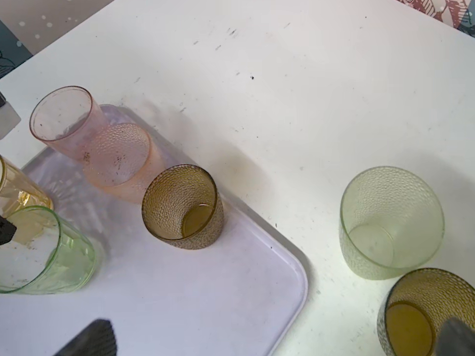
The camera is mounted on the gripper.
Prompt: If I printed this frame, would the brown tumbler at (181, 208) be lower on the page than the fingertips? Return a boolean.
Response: False.

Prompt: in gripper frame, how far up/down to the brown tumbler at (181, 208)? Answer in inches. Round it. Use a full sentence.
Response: For the arm to point straight at the brown tumbler at (181, 208), its up/down shift in the gripper frame is 6 inches down.

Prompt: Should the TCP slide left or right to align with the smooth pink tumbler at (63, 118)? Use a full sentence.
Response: The side of the gripper that the smooth pink tumbler at (63, 118) is on is the left.

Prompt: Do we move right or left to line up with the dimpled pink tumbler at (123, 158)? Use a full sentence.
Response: For alignment with the dimpled pink tumbler at (123, 158), the direction of travel is left.

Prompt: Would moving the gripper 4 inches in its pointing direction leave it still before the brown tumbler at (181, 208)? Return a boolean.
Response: true

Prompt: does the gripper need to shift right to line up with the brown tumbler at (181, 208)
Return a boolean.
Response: false

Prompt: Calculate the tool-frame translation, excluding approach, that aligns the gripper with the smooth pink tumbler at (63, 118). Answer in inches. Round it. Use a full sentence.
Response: The alignment correction needed for the smooth pink tumbler at (63, 118) in the gripper's own frame is 11 inches left and 3 inches down.

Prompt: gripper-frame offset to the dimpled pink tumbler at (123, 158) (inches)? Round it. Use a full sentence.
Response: In the end effector's own frame, reaching the dimpled pink tumbler at (123, 158) takes a move of 7 inches left, 4 inches down and 11 inches forward.

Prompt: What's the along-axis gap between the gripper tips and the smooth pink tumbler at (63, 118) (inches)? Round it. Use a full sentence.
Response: In the pointing direction, the distance still to close between the jaws and the smooth pink tumbler at (63, 118) is 13 inches.

